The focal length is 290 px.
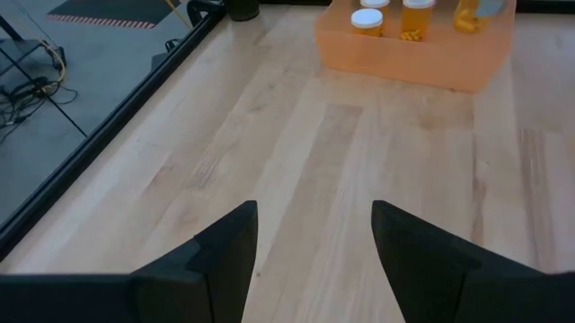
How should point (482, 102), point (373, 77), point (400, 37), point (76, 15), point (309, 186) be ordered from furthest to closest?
point (76, 15), point (400, 37), point (373, 77), point (482, 102), point (309, 186)

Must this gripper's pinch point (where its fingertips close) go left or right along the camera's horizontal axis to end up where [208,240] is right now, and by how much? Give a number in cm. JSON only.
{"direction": "left", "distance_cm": 3.1}

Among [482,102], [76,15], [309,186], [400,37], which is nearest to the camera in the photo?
[309,186]

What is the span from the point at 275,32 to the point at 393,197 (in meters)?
0.40

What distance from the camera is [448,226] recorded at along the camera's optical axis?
29.1 cm

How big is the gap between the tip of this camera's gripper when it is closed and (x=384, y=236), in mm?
26

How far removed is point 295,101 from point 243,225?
366 millimetres

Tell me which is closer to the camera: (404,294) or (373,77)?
(404,294)

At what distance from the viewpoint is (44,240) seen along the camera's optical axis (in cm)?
34.6

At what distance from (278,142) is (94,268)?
25.6cm

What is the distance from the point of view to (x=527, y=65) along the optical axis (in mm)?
412

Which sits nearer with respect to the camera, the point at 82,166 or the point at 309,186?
the point at 309,186

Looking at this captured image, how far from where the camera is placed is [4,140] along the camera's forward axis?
5.976ft

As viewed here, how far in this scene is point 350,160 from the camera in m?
0.36

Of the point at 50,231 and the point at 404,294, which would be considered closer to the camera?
the point at 404,294

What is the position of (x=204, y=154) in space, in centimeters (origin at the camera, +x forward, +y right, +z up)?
(39.3, -11.6, 1.3)

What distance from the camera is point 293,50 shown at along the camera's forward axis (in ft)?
1.68

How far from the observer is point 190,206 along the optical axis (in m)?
0.35

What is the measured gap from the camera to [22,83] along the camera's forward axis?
2.10 metres

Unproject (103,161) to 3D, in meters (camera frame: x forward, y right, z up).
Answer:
(0.413, -0.266, 0.003)

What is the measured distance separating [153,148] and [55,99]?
86.73 inches

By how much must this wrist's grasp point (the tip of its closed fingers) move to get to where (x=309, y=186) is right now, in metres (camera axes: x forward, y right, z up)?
(0.232, 0.013, -0.007)

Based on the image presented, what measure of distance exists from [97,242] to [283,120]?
27.4cm

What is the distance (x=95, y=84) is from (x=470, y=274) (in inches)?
99.12

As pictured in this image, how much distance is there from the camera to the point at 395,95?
411 mm

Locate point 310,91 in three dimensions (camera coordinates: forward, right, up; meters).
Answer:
(0.442, 0.031, 0.111)

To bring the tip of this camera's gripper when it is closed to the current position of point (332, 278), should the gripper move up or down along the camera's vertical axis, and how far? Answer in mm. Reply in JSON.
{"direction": "down", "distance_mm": 90}
